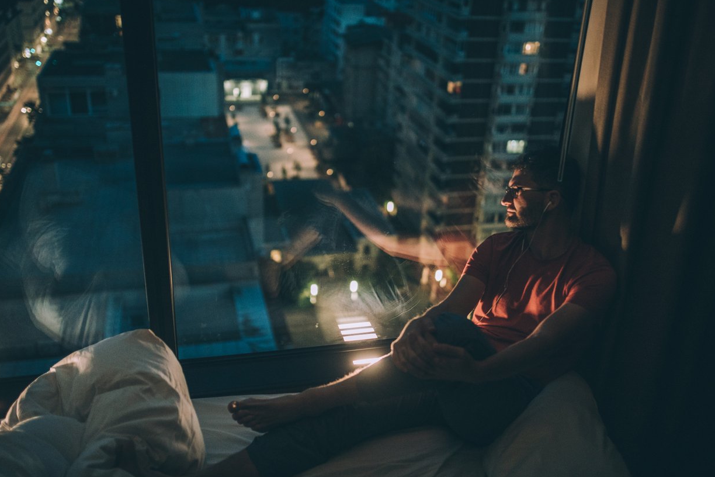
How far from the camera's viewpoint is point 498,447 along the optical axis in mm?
1509

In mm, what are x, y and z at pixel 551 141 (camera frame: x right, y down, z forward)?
(839, -419, 2545)

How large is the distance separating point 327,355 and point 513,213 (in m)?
1.00

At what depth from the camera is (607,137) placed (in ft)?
5.80

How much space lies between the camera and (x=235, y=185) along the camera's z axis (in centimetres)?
267

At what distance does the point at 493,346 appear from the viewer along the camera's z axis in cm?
167

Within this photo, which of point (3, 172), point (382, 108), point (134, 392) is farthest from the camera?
point (382, 108)

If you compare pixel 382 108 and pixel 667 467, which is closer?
pixel 667 467

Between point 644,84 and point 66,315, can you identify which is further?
point 66,315

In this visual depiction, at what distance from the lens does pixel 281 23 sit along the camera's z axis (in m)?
2.25

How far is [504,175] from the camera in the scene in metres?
2.87

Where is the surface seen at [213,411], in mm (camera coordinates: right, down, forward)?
(-445, 534, 1811)

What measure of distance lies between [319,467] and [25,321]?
63.5 inches

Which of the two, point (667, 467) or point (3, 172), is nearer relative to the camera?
point (667, 467)

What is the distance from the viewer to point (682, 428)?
5.83 feet

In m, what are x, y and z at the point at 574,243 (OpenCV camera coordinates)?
(0.66, 0.02, 1.79)

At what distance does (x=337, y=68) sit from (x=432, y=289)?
1175 millimetres

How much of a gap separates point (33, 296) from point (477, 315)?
1.83 metres

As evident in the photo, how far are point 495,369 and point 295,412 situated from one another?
1.79ft

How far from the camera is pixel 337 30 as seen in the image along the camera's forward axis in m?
2.33

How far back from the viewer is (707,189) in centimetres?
161

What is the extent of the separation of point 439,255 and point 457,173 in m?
0.42

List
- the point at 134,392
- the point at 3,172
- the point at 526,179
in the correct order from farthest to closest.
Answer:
the point at 3,172
the point at 526,179
the point at 134,392
